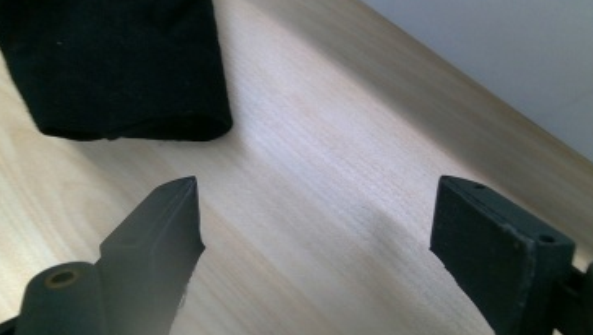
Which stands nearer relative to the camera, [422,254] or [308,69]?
[422,254]

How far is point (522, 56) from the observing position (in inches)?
4.70

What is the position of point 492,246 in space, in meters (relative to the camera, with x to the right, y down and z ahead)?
(0.042, 0.017, 0.076)

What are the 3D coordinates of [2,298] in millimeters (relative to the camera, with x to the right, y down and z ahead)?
(-118, 53, 135)

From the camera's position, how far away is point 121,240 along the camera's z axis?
0.215 feet

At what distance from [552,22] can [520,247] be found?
0.072 metres

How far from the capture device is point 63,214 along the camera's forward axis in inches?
5.62

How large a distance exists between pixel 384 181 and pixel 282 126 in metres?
0.047

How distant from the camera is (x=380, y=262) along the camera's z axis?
13.4cm

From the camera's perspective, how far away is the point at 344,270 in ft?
0.438

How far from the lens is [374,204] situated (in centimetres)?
13.9

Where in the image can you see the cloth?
(103, 56)

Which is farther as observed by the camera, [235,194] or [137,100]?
[235,194]

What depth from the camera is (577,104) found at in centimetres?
11.9

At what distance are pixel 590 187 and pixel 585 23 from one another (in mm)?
71

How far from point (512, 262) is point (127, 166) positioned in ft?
0.454

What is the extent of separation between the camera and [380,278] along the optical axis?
0.434 feet
